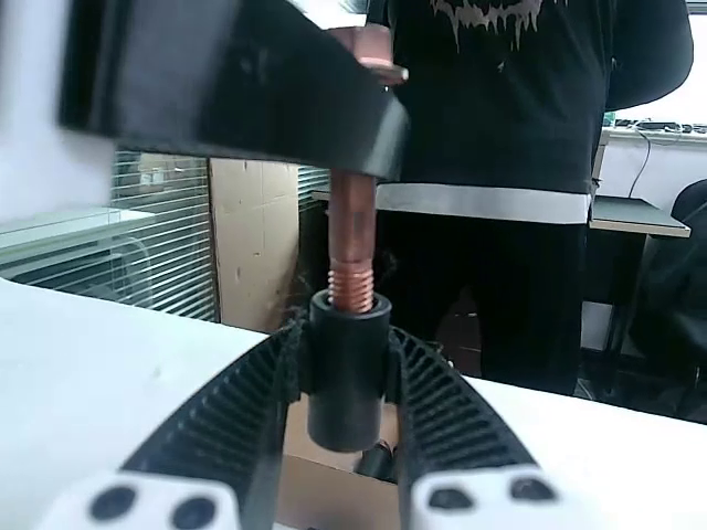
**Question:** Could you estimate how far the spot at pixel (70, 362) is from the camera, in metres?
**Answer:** Roughly 0.458 metres from the viewpoint.

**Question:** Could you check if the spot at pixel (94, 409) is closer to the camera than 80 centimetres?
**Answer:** yes

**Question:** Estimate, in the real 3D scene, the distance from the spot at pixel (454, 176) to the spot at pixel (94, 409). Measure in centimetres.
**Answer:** Roughly 56.6 centimetres.

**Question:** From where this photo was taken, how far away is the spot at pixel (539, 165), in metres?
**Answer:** Roughly 0.735 metres.

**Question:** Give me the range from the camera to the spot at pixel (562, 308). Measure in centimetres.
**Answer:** That's 83.6 centimetres.

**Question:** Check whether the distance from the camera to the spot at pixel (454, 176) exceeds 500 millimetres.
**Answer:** yes

